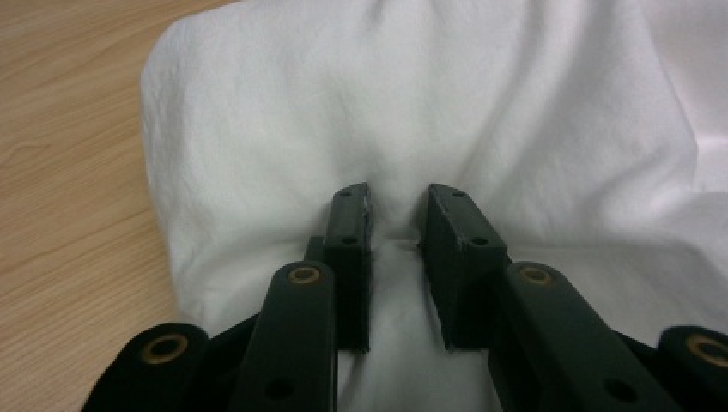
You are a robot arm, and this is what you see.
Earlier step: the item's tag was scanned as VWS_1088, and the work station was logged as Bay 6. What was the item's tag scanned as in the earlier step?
VWS_1088

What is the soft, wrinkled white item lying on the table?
It is a piece of cloth.

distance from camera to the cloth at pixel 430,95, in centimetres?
10.1

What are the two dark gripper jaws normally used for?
Grasping and holding objects

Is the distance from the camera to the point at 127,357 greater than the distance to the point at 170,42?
no

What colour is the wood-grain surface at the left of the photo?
The wood-grain surface is light brown.

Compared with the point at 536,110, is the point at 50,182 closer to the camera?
no

